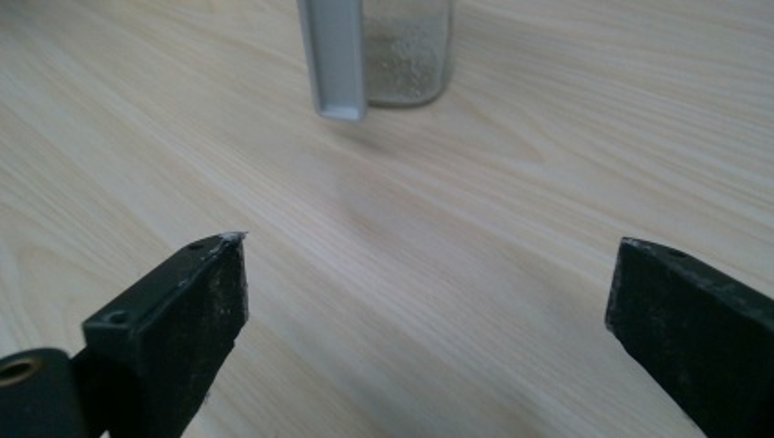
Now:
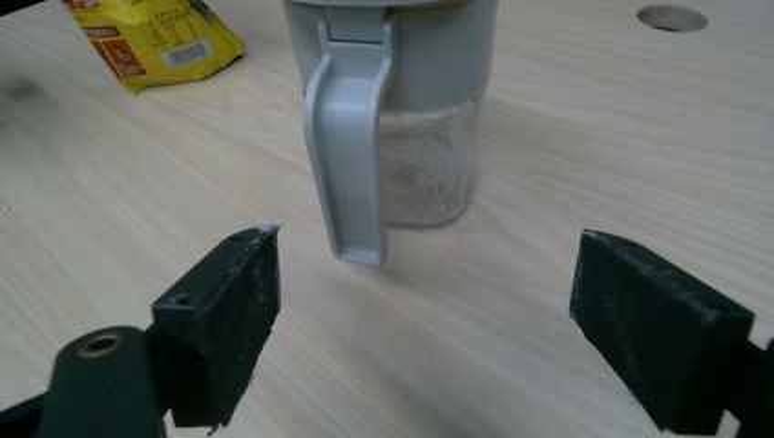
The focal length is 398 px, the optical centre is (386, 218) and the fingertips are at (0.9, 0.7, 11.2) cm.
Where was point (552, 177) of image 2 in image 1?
[523, 72]
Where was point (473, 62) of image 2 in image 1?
out of view
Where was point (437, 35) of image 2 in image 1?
out of view
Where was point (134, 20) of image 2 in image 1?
out of view
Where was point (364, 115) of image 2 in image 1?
out of view
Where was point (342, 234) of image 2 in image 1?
[325, 92]
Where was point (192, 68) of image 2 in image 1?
out of view
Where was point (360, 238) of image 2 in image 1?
[342, 97]
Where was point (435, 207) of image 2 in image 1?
[412, 84]
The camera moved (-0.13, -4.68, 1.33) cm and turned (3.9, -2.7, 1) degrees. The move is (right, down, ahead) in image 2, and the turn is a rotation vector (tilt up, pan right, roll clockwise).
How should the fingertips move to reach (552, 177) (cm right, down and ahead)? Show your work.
In image 1: (523, 72)
Lens distortion: small
With the camera's turn undone = (523, 72) rotated by (-3.9, 2.7, -1) degrees = (539, 97)
Parallax in y = 97 - 177 = -80 px
Pixels from centre = 97 - 218 = -121 px
Depth = (focal length * move down - pixels from centre * move ahead) / parallax = (398 * (-4.68) - (-121) * 1.33) / (-80) = (-1862.64 - (-160.93)) / (-80) = -1701.71 / (-80) = 21.3 cm
Right of the camera = (x - centre x) * depth / focal length = (552 - 386) * 21.3 / 398 = 8.9 cm
Down from the camera = (y - centre y) * depth / focal length = (177 - 218) * 21.3 / 398 = -2.2 cm
Offset = (right, down, depth) - fingertips = (8.9, -2.2, 21.3) - (0.9, 0.7, 11.2) = (8.0, -2.9, 10.1) cm
Is that point where the fingertips would close? no
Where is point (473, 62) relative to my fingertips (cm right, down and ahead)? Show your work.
In image 1: out of view, so can't triangulate
Depth by eye ≈ 13.4 cm
Right of the camera = (x - centre x) * depth / focal length = (473 - 386) * 13.4 / 398 = 2.9 cm
Down from the camera = (y - centre y) * depth / focal length = (62 - 218) * 13.4 / 398 = -5.3 cm
Offset = (right, down, depth) - fingertips = (2.9, -5.3, 13.4) - (0.9, 0.7, 11.2) = (2.0, -6.0, 2.2) cm
Is that point where the fingertips would close? no
